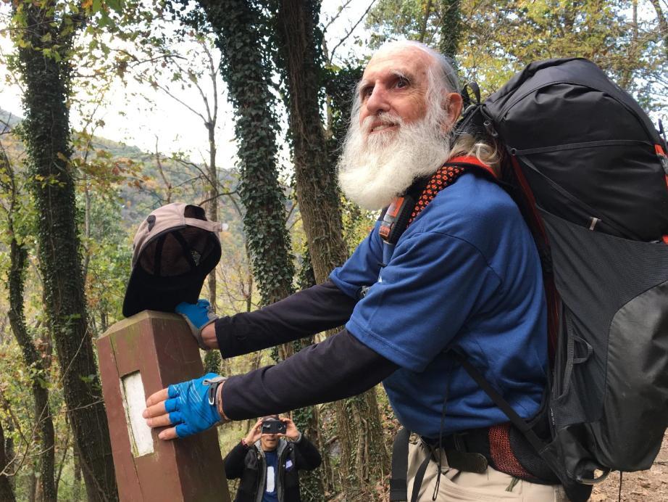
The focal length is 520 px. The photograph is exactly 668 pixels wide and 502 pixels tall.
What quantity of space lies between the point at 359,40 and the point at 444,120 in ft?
32.9

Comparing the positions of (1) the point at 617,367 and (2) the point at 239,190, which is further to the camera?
(2) the point at 239,190

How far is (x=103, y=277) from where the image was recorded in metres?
16.7

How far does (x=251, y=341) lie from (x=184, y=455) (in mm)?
604

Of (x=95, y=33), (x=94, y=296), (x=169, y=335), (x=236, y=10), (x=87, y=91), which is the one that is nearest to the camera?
(x=169, y=335)

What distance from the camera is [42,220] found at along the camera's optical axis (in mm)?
9266

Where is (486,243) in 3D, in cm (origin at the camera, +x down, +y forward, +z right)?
(-2, 160, 47)

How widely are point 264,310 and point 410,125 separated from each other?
41.5 inches

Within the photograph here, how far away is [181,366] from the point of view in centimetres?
208

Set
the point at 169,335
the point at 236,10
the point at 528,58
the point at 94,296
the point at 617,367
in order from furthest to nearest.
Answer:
1. the point at 94,296
2. the point at 528,58
3. the point at 236,10
4. the point at 169,335
5. the point at 617,367

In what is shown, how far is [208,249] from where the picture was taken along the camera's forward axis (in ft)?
7.89

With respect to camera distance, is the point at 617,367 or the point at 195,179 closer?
the point at 617,367

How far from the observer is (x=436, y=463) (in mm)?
1886

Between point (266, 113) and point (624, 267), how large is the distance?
678 cm

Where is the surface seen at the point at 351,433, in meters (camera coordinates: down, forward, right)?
(2.73, 7.78, 0.25)

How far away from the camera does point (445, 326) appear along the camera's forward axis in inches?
61.6

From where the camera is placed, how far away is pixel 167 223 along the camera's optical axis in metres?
2.17

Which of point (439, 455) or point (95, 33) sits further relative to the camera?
point (95, 33)

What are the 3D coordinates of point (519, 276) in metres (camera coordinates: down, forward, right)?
(0.08, 1.66, 0.59)

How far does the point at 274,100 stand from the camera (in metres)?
7.82

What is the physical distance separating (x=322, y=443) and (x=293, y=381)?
7828mm

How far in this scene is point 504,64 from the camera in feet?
49.1

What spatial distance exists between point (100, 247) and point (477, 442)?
45.2ft
